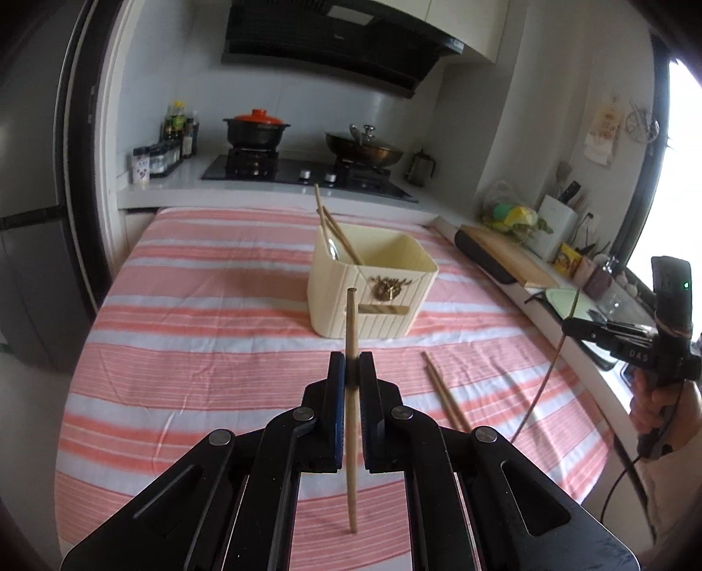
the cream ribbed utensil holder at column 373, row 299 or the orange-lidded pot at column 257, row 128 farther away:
orange-lidded pot
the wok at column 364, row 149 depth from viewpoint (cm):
85.6
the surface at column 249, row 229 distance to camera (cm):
58.7
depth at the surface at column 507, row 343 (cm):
46.7
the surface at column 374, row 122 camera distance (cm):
114.3
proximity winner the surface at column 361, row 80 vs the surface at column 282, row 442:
surface at column 282, row 442
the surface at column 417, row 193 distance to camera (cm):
111.4
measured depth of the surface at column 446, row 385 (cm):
35.1
